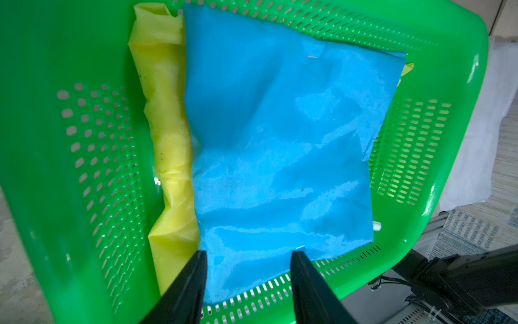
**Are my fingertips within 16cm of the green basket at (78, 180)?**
yes

